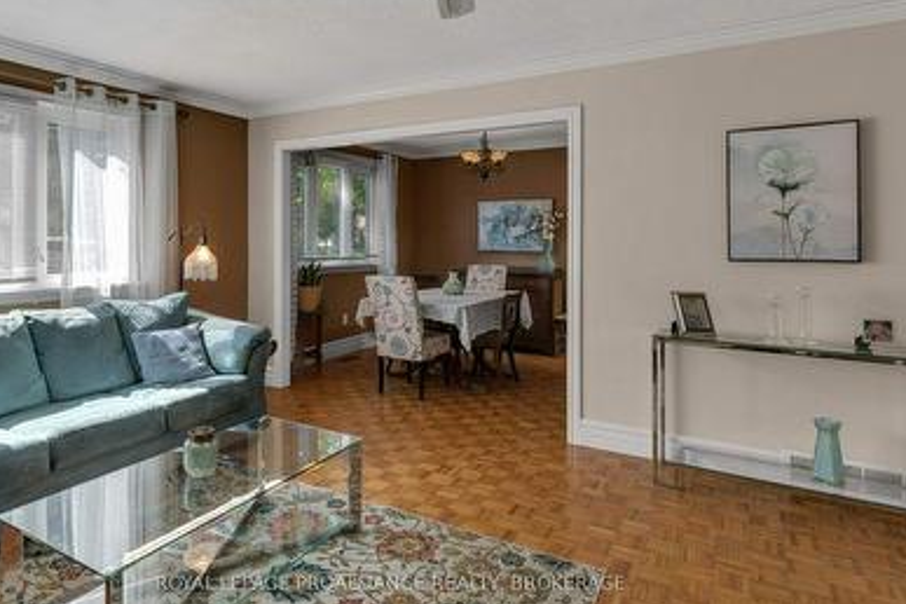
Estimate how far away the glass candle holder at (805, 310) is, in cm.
301.2
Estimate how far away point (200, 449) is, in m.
2.275
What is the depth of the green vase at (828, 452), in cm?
270.1
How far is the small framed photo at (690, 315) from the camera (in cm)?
313.1
